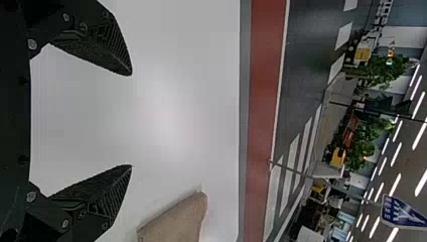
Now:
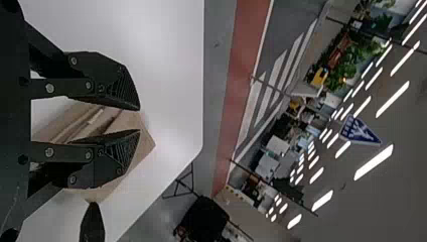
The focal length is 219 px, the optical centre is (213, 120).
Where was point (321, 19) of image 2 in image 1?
[325, 104]
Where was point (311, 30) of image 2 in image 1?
[318, 114]
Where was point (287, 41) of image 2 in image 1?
[298, 126]
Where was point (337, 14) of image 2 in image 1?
[339, 98]
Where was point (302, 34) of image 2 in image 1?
[311, 118]
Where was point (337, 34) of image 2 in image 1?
[344, 115]
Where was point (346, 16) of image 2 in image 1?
[348, 99]
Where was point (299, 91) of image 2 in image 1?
[320, 173]
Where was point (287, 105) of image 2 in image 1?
[310, 189]
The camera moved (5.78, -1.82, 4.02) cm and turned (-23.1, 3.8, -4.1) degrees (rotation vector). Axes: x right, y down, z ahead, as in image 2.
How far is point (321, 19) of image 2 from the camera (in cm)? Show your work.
Same point in image 1: (325, 104)
Lens distortion: small
Corrected for the turn = (325, 104) rotated by (23.1, -3.8, 4.1) degrees = (323, 18)
Disparity in x = 323 − 321 = 2 px, too small to triangulate
Estimated depth ≈ 577.8 cm
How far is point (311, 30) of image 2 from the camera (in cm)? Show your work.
Same point in image 1: (318, 114)
Lens distortion: small
Corrected for the turn = (318, 114) rotated by (23.1, -3.8, 4.1) degrees = (313, 29)
Disparity in x = 313 − 311 = 2 px, too small to triangulate
Estimated depth ≈ 561.2 cm
